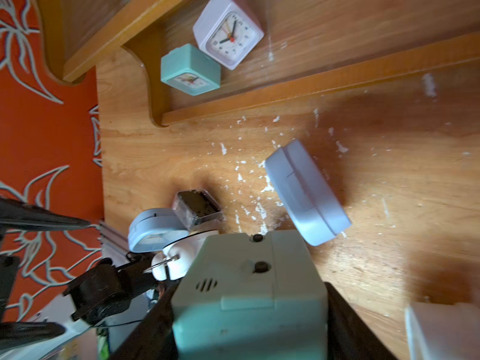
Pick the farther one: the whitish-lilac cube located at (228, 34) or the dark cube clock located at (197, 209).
The dark cube clock

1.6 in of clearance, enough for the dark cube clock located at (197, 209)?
No

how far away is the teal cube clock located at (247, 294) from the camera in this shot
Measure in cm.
~6.9 cm

